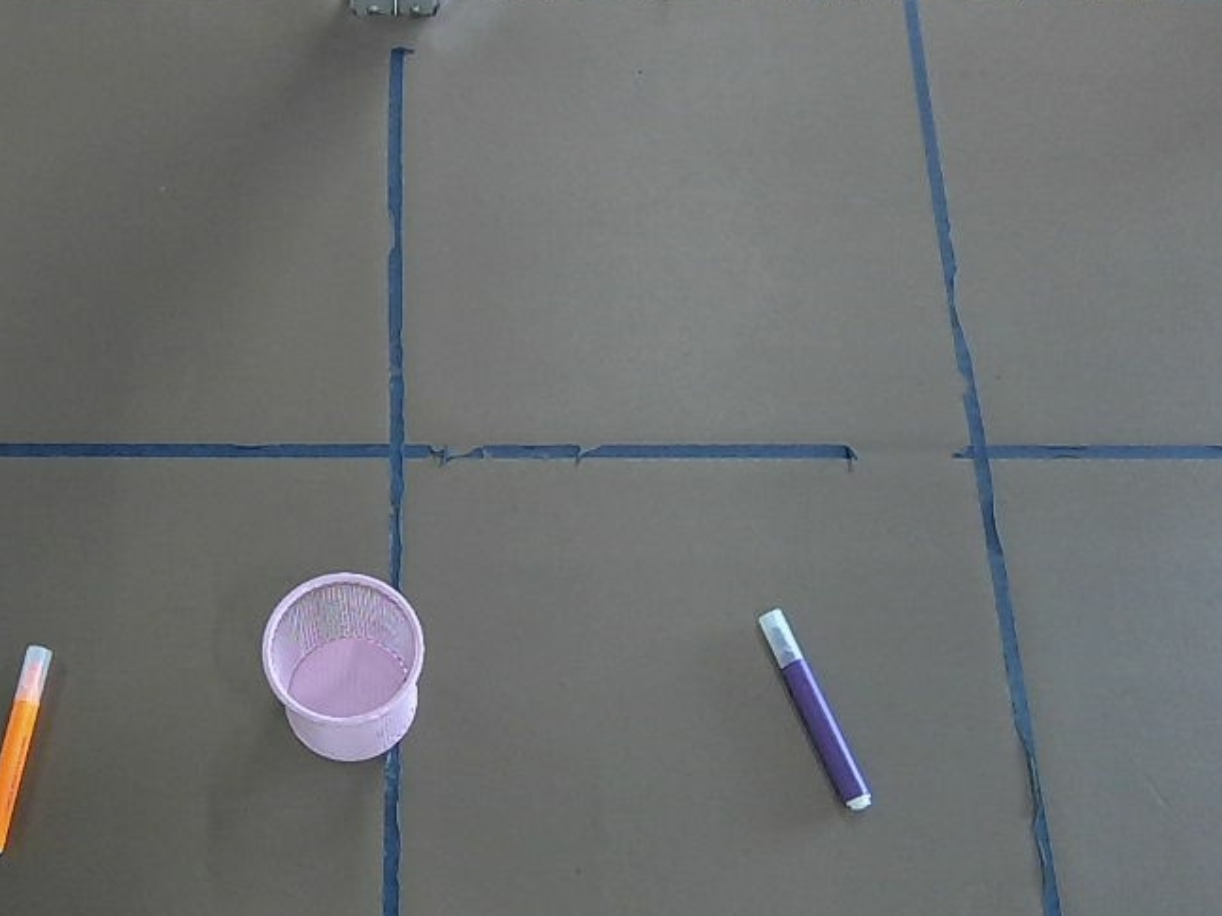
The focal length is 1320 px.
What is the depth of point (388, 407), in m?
0.910
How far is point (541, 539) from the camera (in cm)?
88.2
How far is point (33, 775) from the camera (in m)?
0.815
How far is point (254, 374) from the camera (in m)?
0.919
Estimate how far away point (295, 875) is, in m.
0.794
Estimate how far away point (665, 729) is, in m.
0.829
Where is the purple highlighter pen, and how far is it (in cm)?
(813, 709), 82.6 cm
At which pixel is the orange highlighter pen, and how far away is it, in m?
(4, 788), 0.803 m
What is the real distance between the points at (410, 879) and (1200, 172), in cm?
78.5
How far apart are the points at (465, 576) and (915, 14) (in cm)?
59.6
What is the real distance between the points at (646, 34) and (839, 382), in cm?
32.8
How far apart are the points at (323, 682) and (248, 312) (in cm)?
28.2
